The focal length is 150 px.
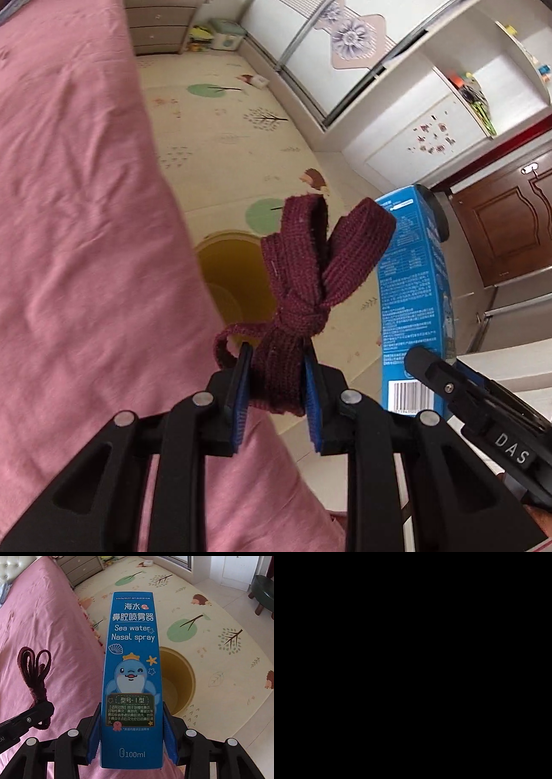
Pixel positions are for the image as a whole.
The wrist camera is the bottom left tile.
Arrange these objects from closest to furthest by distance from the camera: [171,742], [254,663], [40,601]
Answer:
[171,742], [40,601], [254,663]

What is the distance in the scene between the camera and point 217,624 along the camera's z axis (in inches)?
32.99

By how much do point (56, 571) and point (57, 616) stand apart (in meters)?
0.734

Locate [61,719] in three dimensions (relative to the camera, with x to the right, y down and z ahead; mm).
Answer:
(-160, 112, 266)

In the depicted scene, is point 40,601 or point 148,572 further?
point 148,572

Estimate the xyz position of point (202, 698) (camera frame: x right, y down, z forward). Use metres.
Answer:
(0.350, 0.163, 0.706)

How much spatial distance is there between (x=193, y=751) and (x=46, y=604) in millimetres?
624

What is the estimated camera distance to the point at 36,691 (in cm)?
13.4

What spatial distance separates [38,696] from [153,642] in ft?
0.454

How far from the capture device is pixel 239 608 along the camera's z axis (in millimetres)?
856

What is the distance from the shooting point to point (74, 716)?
26.7 cm

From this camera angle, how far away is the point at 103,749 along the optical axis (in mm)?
92

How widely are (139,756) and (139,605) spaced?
139mm

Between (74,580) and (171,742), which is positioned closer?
(171,742)

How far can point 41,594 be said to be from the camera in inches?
20.12

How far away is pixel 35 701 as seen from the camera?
0.134 meters

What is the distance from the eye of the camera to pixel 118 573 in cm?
127.0

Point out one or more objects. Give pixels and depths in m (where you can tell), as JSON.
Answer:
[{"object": "nightstand", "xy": [81, 564], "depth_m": 1.176}, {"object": "green stool", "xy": [270, 596]}, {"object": "yellow round bin", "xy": [179, 681], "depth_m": 0.671}, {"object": "patterned floor mat", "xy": [214, 624], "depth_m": 0.841}, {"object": "pink bed", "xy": [42, 624], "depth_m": 0.405}, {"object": "tall blue nasal spray box", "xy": [132, 676], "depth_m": 0.112}]
